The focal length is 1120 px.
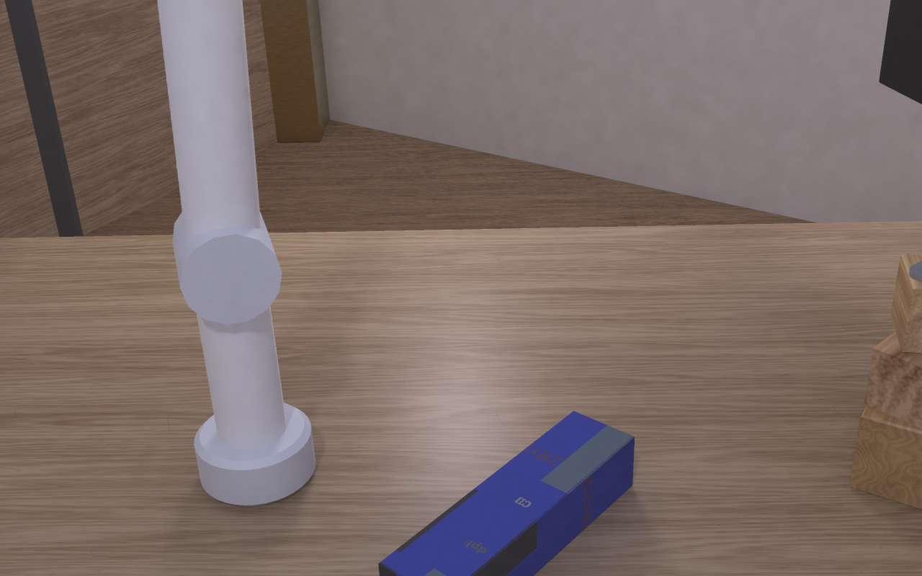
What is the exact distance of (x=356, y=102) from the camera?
12.986ft

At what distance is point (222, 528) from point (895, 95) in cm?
262.7

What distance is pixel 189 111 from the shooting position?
0.590 metres

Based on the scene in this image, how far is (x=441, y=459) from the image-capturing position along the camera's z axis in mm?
733

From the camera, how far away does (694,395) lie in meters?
0.786

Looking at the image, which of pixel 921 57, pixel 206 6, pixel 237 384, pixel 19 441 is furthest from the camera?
pixel 921 57

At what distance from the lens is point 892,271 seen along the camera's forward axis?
936 mm

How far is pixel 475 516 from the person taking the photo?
62.2cm

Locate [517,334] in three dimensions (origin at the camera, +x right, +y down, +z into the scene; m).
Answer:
(0.044, 0.036, 0.868)

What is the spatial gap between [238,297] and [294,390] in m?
0.192

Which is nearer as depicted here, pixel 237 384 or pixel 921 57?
pixel 237 384

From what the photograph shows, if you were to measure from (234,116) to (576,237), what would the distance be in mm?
478

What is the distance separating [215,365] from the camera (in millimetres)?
666

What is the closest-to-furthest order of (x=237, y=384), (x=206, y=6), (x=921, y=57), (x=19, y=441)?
(x=206, y=6)
(x=237, y=384)
(x=19, y=441)
(x=921, y=57)

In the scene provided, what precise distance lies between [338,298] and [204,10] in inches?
15.59

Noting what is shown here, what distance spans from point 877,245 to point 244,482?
1.959 ft

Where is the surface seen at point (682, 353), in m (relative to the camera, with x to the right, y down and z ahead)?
(0.165, 0.049, 0.835)

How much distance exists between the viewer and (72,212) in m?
2.698

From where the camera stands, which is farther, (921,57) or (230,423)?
(921,57)

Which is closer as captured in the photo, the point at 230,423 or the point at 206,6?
the point at 206,6

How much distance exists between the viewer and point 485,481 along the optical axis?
0.649m

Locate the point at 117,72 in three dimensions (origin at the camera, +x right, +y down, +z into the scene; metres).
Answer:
(-0.993, -0.623, 3.232)

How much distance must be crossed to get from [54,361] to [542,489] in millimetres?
425
